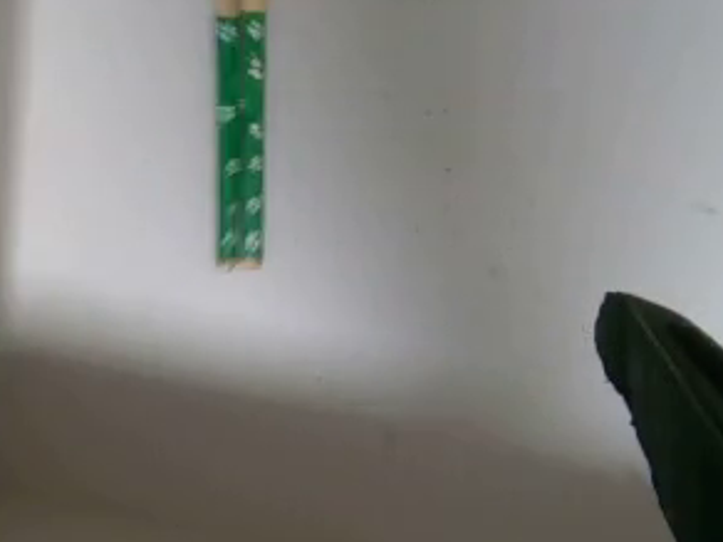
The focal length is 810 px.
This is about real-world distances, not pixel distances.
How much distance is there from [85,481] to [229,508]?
2.16 inches

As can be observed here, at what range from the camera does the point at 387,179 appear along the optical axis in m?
0.27

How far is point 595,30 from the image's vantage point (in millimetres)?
255

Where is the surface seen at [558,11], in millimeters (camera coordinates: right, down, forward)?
(56, -75, 253)

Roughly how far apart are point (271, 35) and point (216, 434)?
0.453ft

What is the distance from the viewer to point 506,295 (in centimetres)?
27.5

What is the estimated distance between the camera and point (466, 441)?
289mm

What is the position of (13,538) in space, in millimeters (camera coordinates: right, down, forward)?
(-118, 91, 256)

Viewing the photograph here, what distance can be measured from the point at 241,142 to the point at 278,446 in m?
0.11

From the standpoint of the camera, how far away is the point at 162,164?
0.27 meters

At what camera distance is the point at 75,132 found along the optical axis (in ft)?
0.87

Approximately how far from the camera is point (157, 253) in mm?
274

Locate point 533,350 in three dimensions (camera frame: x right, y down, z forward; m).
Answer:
(0.056, 0.027, 0.280)

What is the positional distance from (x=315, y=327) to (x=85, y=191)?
92 millimetres

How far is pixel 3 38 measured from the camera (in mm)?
239

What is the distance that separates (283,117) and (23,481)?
0.535 feet

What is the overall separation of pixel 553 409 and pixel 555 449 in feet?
0.05

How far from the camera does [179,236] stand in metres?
0.27
